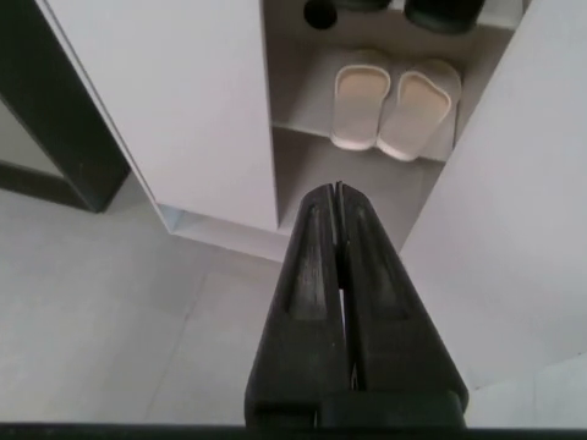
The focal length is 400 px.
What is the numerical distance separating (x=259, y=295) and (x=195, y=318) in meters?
0.162

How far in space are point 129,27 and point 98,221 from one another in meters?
0.703

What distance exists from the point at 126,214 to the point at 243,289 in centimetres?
39.4

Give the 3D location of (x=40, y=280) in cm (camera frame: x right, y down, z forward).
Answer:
(-64.3, 15.4, 102.9)

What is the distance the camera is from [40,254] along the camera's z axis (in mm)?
1064

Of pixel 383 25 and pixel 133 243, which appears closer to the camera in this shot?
pixel 383 25

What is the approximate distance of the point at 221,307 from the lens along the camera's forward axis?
96.6 centimetres

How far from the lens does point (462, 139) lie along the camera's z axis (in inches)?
21.03

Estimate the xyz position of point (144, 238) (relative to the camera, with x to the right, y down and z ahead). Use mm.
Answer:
(-393, 49, 1064)

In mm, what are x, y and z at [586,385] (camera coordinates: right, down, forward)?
(626, 355, 831)

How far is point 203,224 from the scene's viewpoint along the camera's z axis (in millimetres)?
1041

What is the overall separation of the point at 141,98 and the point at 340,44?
0.408 meters

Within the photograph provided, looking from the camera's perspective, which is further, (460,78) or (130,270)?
(130,270)

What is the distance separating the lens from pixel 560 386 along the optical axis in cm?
83.3

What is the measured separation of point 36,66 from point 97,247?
46.2 cm

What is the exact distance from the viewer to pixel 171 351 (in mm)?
922

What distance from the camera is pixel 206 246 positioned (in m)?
1.039

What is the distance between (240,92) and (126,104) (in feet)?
0.689

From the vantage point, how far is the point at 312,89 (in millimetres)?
739

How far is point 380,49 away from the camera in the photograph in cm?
79.1

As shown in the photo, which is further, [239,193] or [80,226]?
[80,226]
